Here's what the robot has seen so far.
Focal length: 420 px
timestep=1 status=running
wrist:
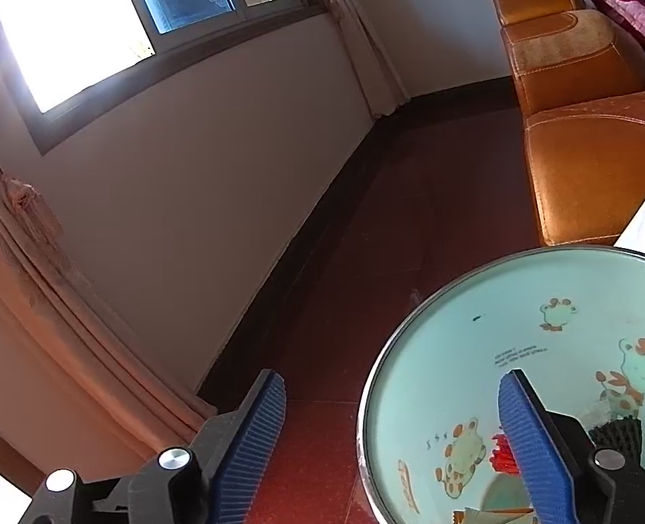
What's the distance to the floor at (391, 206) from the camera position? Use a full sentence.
The floor at (391, 206) appears at a camera distance of 1.79 m.
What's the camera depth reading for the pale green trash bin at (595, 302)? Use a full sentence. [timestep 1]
The pale green trash bin at (595, 302) appears at a camera distance of 0.25 m.
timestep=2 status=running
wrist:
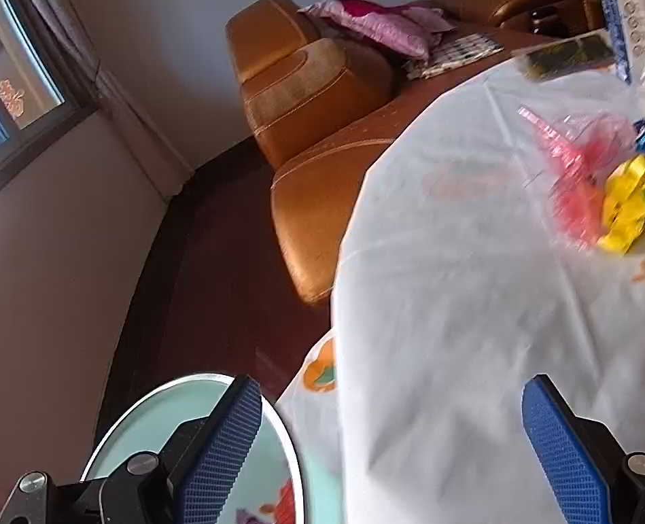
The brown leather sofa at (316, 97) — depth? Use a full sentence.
From the lens, the brown leather sofa at (316, 97) is about 1.10 m away.
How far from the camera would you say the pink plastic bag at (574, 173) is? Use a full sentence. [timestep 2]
The distance between the lens and the pink plastic bag at (574, 173) is 0.20 m.
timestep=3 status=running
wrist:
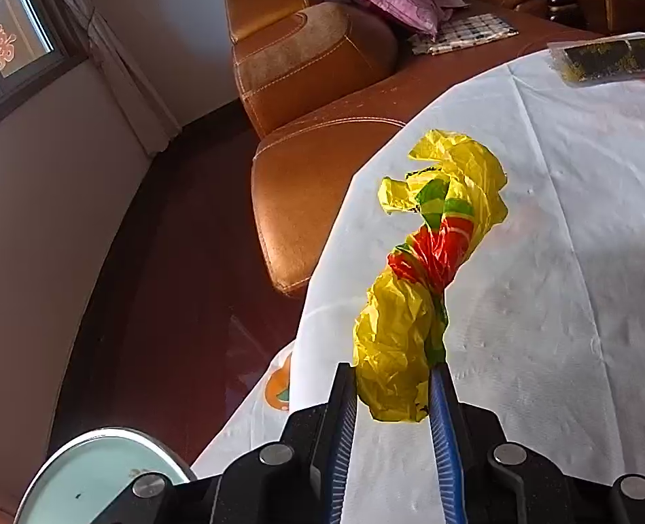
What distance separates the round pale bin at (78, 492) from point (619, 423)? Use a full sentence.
The actual distance between the round pale bin at (78, 492) and point (619, 423) is close to 0.33 m.
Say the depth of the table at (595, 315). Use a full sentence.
The table at (595, 315) has a depth from the camera of 0.14 m.
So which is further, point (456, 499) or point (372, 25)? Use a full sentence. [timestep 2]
In terms of distance to the camera, between point (456, 499) and point (372, 25) the larger belongs to point (372, 25).
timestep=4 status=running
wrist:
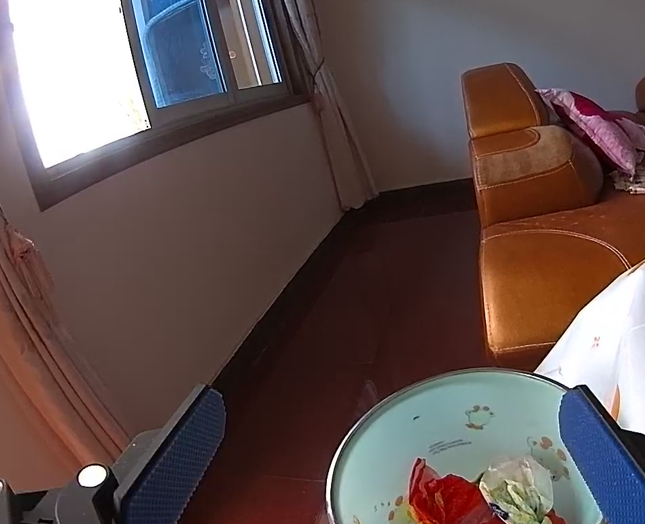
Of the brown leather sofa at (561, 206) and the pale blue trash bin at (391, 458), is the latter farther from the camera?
no
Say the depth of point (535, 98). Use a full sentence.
Point (535, 98) has a depth from the camera of 1.29 m.
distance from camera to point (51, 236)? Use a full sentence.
Point (51, 236) sits 0.89 m from the camera.
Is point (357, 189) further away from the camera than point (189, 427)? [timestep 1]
yes
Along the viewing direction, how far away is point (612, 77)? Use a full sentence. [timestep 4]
Point (612, 77) has a depth from the camera of 2.01 m.
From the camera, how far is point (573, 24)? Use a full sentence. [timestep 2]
The range from the camera to point (573, 24) is 1.45 m.
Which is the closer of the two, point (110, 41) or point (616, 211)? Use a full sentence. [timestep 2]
Looking at point (110, 41) and point (616, 211), what sits nearer the lens is point (616, 211).
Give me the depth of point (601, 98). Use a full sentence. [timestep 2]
Looking through the camera, point (601, 98) is about 0.29 m away.
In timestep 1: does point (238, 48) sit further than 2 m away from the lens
no
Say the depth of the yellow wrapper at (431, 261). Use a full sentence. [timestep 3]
In camera coordinates, the yellow wrapper at (431, 261) has a depth of 0.13 m.
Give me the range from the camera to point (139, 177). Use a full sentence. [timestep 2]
The camera depth at point (139, 177) is 2.25 m.
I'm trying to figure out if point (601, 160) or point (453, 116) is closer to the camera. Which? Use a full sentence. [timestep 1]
Of point (601, 160) and point (453, 116), the one in front from the camera's view is point (601, 160).
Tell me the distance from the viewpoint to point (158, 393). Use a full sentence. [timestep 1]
Point (158, 393) has a depth from the camera of 0.83 m.
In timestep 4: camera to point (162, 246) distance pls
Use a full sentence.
The range from the camera to point (162, 246) is 1.27 m.
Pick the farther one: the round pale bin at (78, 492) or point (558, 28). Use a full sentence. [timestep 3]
Of the two, the round pale bin at (78, 492) and point (558, 28), the farther is point (558, 28).
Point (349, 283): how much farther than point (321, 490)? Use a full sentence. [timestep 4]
The difference in camera distance, point (349, 283) minus point (321, 490), is 1.08 m.
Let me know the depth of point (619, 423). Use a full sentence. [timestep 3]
Looking through the camera, point (619, 423) is about 0.11 m away.
